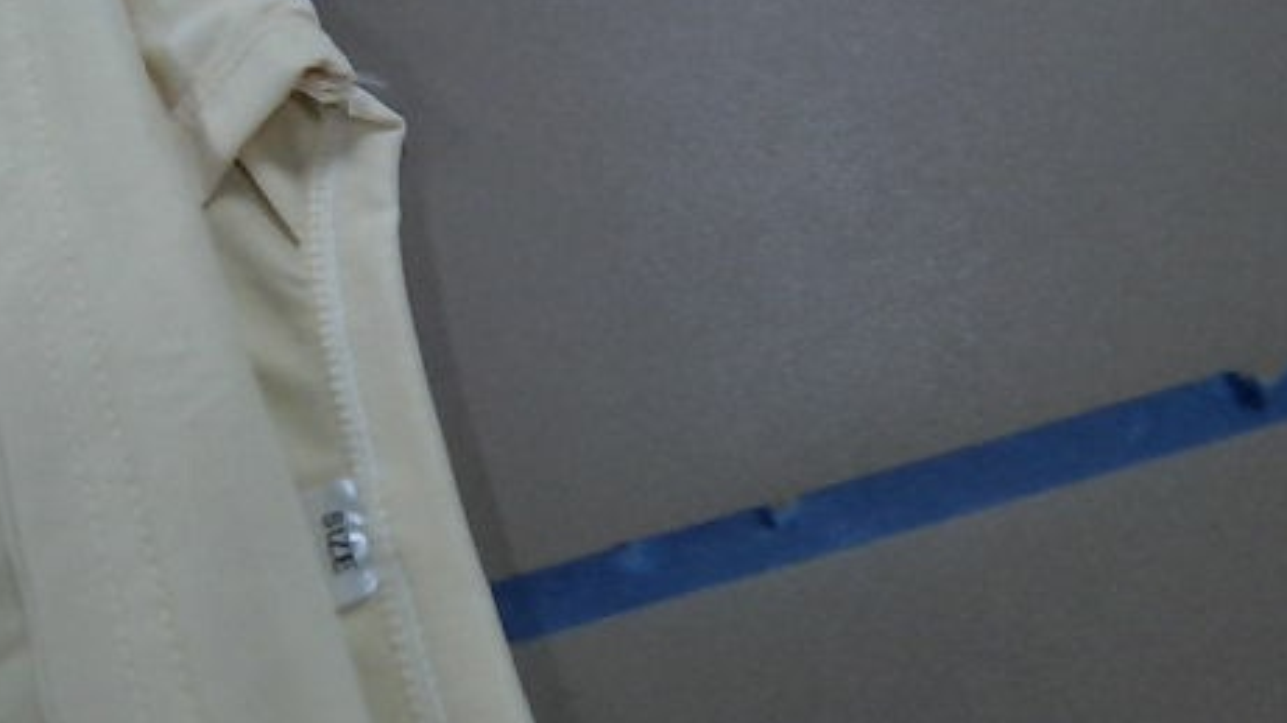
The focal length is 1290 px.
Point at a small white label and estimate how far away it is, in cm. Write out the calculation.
Pixel: (333, 506)
Endpoints: (327, 485), (362, 600)
Size in the image = √((362 − 327)² + (600 − 485)²) = 120 px
Actual size ≈ 2.0 cm
Depth = focal length × actual size / size in the image = 1290 × 2.0 / 120 = 21.5 cm
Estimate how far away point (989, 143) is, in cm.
22.2
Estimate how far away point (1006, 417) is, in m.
0.199
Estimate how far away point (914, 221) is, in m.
0.217
